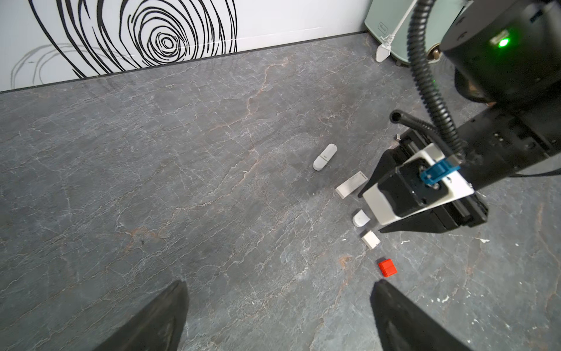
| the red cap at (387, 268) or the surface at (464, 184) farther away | the red cap at (387, 268) |
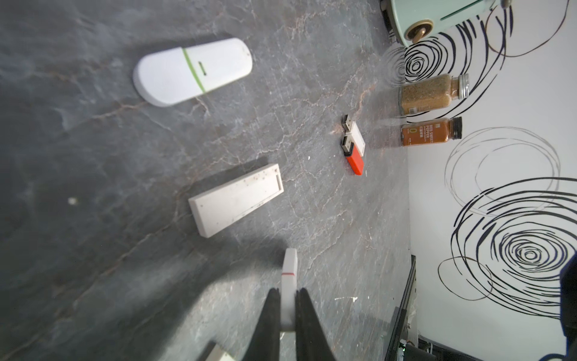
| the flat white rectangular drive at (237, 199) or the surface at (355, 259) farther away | the surface at (355, 259) |
